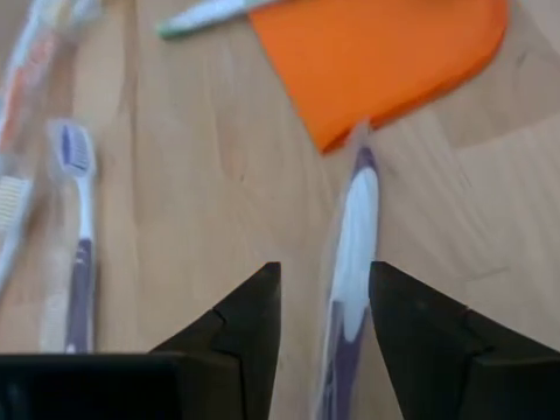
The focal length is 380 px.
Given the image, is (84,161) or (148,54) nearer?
(84,161)

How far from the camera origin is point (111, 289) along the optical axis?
0.554 ft

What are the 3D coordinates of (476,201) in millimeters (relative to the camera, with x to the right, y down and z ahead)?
(67, -3, 127)

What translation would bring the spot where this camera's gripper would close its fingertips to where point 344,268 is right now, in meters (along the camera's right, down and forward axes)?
(0.010, 0.002, 0.025)

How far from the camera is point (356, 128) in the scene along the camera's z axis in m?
0.154

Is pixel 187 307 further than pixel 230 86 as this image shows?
No

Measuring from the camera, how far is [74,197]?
0.661ft

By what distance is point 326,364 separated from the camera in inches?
4.90

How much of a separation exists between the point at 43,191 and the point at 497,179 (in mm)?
224

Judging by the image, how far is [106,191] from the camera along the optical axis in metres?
0.194

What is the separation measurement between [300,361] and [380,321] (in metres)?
0.045

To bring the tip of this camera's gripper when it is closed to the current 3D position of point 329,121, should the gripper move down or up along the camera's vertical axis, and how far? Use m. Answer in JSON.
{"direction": "up", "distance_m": 0.056}

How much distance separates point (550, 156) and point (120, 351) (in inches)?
6.96

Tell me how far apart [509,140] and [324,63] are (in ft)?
0.279

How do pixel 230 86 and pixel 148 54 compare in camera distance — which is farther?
pixel 148 54

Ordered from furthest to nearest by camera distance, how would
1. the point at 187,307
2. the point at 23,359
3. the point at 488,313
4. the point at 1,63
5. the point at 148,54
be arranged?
the point at 1,63 > the point at 148,54 > the point at 187,307 > the point at 488,313 > the point at 23,359

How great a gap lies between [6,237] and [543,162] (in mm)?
254

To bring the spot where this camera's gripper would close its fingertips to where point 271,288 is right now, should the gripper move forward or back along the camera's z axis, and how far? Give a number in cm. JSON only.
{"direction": "back", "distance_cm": 2.4}

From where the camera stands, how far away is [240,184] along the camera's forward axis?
16.5 centimetres

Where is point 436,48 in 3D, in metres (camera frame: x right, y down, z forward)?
(0.065, -0.067, 0.154)

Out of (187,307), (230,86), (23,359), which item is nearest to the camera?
(23,359)

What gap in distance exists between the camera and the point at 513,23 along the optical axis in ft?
0.486

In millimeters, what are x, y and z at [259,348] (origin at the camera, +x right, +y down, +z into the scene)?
(-4, 26, 70)

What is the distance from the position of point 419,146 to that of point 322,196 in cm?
4.1

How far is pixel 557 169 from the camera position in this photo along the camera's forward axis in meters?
0.122

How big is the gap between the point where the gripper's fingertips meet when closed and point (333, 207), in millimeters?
43

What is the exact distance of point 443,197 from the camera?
132mm
